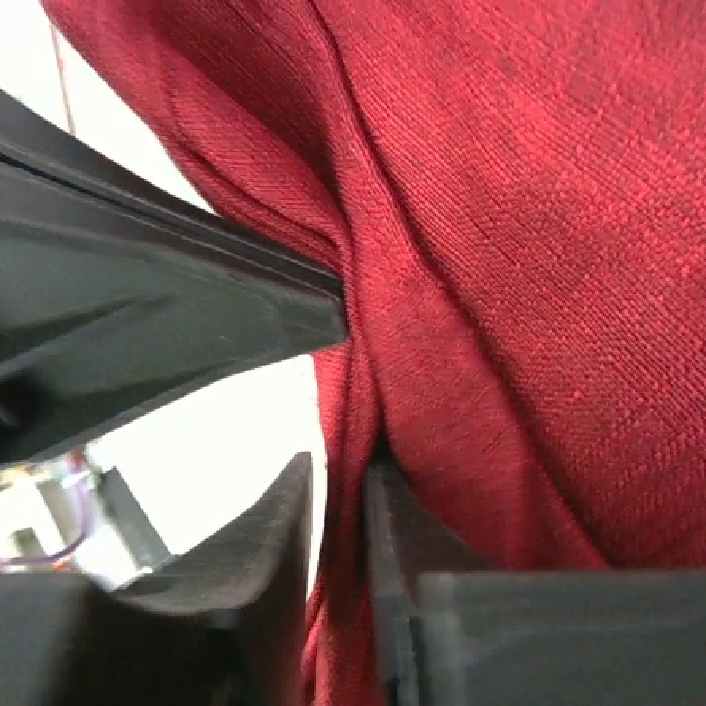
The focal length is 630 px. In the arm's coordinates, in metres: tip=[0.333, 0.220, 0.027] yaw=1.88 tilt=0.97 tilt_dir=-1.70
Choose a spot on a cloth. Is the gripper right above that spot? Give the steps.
Cloth: pixel (589, 213)
Spot straight below the gripper: (385, 446)
Error right in the image ≈ 0.047 m
Error up in the image ≈ 0.068 m
Image right, in the arm's axes = (cos(yaw), sin(yaw)) = (cos(1.88), sin(1.88)) = (-0.304, 0.953)
Image up, in the arm's axes = (-sin(yaw), cos(yaw)) = (-0.953, -0.304)
Move = error right * image right + error up * image up = 0.047 * (-0.304, 0.953) + 0.068 * (-0.953, -0.304) = (-0.079, 0.024) m
Goal = tip + move = (0.333, 0.220) + (-0.079, 0.024) = (0.254, 0.244) m
Distance to move = sqrt((-0.079)^2 + 0.024^2) = 0.083 m
Lined up (within 0.02 m)? 0.083 >= 0.02, so no
